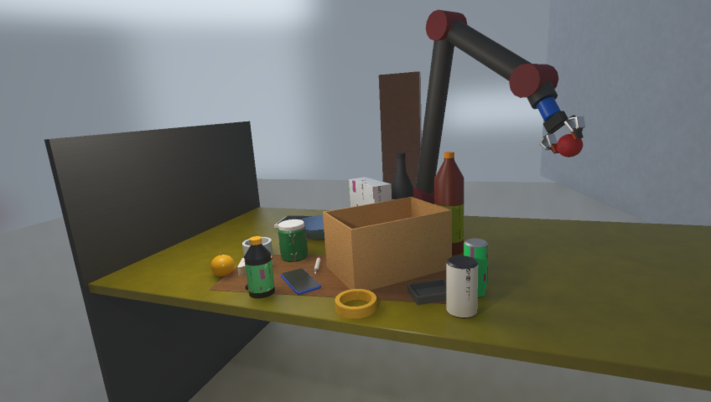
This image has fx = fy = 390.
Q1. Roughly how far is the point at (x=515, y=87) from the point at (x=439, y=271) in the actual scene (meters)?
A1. 0.551 metres

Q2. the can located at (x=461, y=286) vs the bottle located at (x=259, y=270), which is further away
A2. the bottle

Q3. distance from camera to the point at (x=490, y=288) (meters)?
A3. 0.960 metres

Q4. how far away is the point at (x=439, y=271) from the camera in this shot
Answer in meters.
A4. 1.069 metres

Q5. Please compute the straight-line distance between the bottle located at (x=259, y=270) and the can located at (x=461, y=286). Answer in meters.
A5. 0.485 metres

